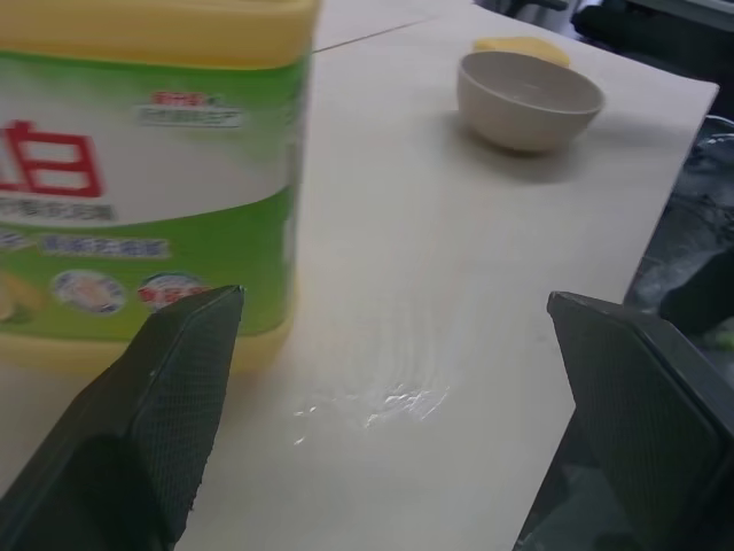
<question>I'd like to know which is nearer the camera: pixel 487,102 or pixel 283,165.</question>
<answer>Pixel 283,165</answer>
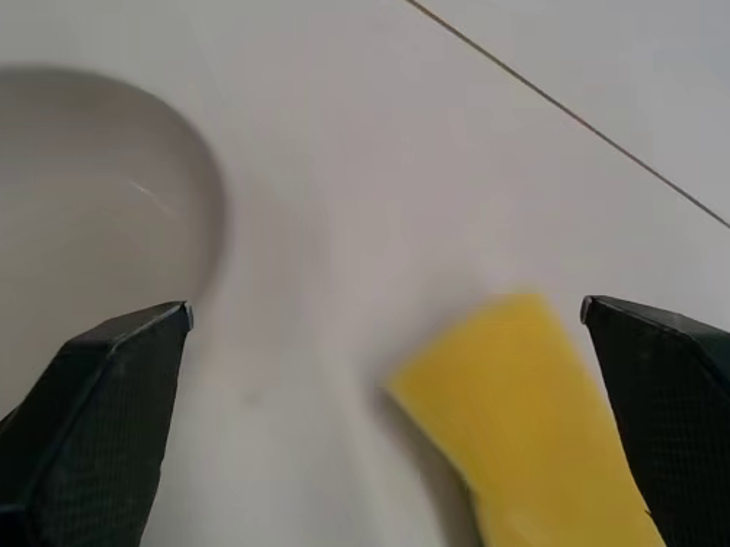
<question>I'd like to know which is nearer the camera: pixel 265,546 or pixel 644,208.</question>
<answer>Pixel 265,546</answer>
